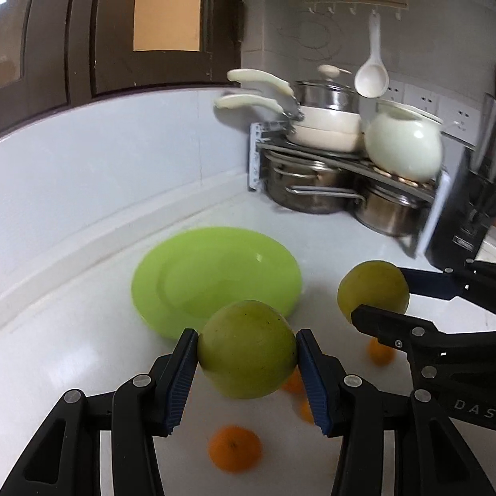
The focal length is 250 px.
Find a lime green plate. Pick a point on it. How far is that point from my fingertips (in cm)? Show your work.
Where the fingertips would meet: at (246, 335), depth: about 13.1 cm
Lime green plate: at (199, 271), depth: about 34.1 cm
Forward = object depth - fingertip depth = 34.1 - 13.1 = 21.0 cm
Right of the fingertips: about -6.6 cm
Down from the fingertips: about -3.4 cm
Distance = sqrt(forward^2 + right^2 + down^2) = sqrt(21.0^2 + (-6.6)^2 + (-3.4)^2) = 22.3 cm
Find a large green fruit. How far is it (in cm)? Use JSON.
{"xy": [246, 343], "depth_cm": 9.8}
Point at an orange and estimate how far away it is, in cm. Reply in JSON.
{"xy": [235, 448], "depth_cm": 14.6}
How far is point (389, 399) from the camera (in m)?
0.064
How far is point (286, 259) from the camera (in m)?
0.345
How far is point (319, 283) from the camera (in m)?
0.334
